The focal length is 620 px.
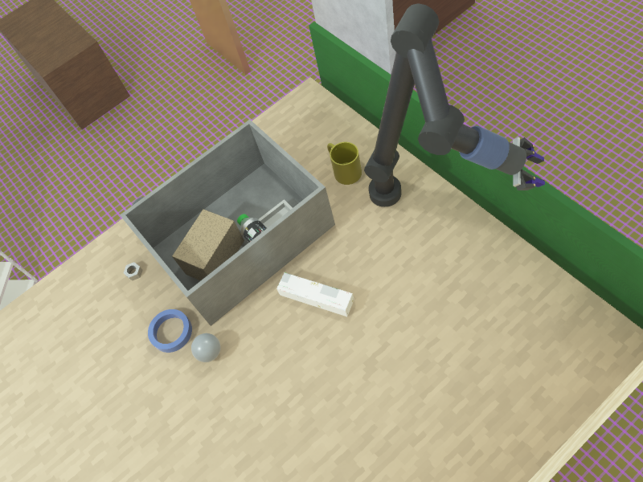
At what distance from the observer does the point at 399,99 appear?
1.211m

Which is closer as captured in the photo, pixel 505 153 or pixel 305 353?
pixel 505 153

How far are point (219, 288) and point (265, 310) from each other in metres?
0.140

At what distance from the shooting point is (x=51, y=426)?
1.422 m

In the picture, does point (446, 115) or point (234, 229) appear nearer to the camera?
point (446, 115)

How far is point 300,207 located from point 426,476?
2.078ft

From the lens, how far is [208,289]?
137.6cm

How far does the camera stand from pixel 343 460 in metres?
1.285

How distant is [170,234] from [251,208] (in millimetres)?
226

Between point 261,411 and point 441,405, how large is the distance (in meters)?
0.392

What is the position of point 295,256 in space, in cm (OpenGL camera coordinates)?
(-6.5, -3.9, -154.1)

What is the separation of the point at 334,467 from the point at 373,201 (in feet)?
2.139

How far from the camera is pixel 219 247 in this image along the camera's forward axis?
58.33 inches

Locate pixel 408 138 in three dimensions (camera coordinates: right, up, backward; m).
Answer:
(0.239, 0.281, -1.691)

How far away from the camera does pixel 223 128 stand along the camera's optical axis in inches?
113.83

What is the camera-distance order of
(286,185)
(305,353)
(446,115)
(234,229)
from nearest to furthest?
(446,115), (305,353), (234,229), (286,185)

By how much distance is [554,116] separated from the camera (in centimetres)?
263.3

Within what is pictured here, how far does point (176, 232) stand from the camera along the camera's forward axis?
1.632 meters

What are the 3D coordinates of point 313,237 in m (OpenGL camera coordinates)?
(-0.019, 0.009, -1.540)

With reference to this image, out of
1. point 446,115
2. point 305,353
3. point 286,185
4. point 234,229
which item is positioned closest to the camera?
point 446,115

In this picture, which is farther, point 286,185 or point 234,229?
point 286,185

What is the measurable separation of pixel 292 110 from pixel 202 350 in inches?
30.03

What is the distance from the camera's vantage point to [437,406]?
1309 mm
